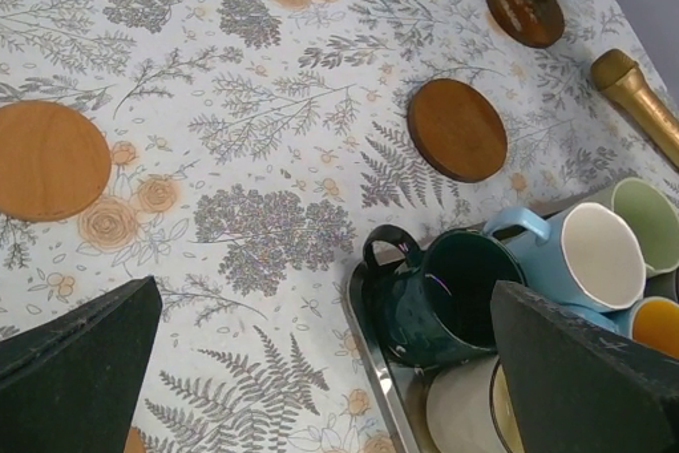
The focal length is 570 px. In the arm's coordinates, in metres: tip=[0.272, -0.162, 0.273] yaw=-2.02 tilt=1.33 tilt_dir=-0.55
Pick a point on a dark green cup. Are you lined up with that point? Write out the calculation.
Dark green cup: pixel (449, 296)
Going straight down, the gripper lands at: (166, 410)
Offset right in the picture ~ 0.211 m
Offset up in the picture ~ 0.097 m
Picture right, in the arm's axes = (cos(yaw), sin(yaw)) = (cos(-2.02), sin(-2.02)) = (-0.434, -0.901)
Picture up, in the arm's axes = (-sin(yaw), cos(yaw)) = (0.901, -0.434)
Move = offset right * picture right + offset up * picture up = 0.211 * (-0.434, -0.901) + 0.097 * (0.901, -0.434) = (-0.004, -0.232) m
Goal = tip + move = (0.272, -0.162) + (-0.004, -0.232) = (0.268, -0.394) m
Distance to move = sqrt((-0.004)**2 + (-0.232)**2) = 0.232 m
Lined up (within 0.02 m)? 0.232 >= 0.02, so no
